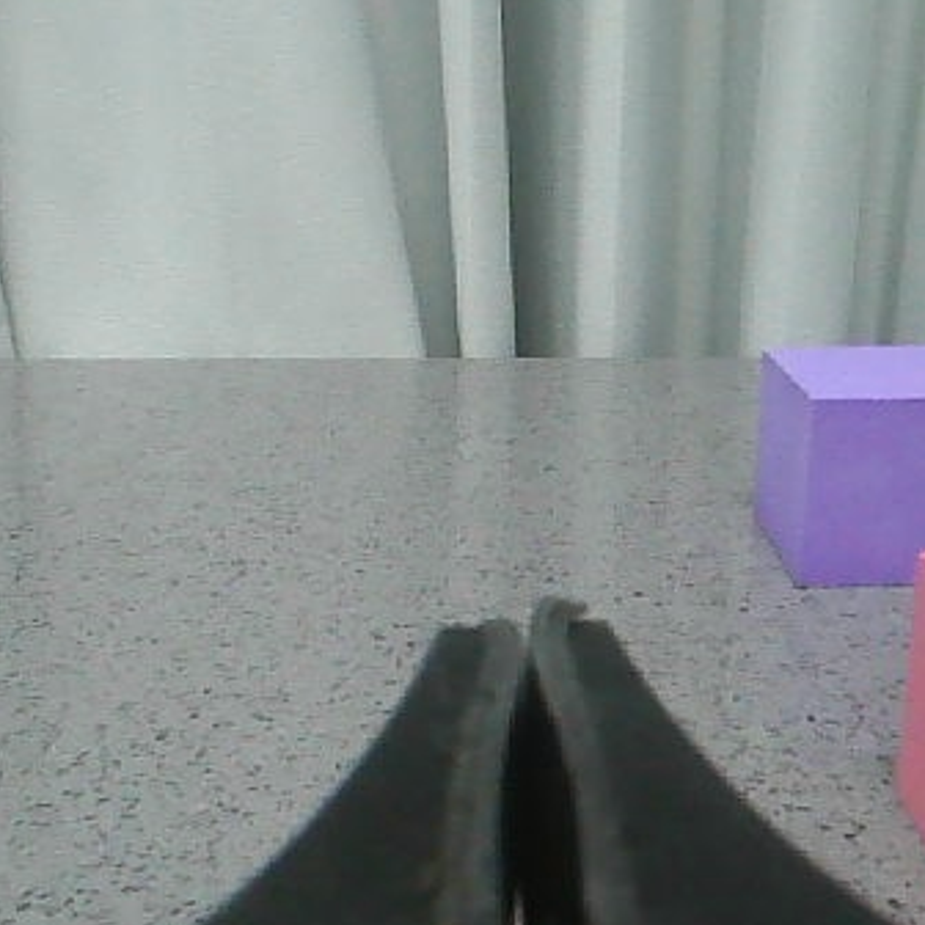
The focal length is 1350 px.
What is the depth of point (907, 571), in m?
0.408
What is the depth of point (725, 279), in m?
0.693
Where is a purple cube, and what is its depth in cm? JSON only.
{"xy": [882, 439], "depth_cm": 39.4}
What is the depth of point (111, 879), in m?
0.273
